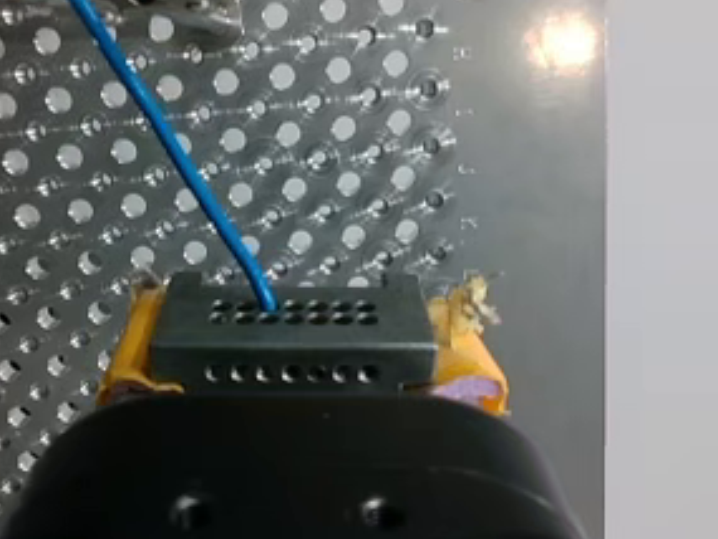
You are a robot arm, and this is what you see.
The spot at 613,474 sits 32.9 cm from the camera.
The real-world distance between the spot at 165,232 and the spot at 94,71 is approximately 6.3 cm.
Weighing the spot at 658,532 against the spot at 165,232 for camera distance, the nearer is the spot at 165,232.
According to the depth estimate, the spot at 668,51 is 28.5 cm from the camera.
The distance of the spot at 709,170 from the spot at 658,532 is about 15.7 cm.
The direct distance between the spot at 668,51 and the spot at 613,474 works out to 17.0 cm.
